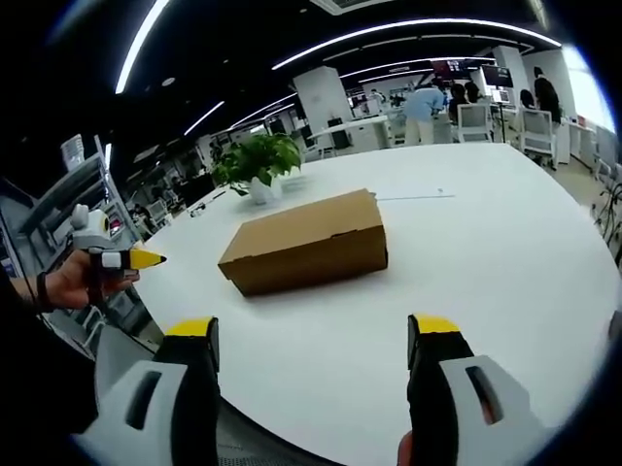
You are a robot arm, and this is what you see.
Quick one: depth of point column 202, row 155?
532.3 centimeters
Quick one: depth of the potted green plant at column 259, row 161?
71.6 centimeters
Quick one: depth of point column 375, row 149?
291.5 centimeters
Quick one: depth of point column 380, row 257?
32.0 centimeters
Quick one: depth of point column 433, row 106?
160.2 centimeters
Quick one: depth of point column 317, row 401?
18.0 centimeters
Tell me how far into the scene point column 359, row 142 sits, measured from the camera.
298.6 centimeters
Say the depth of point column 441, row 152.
71.6 centimeters
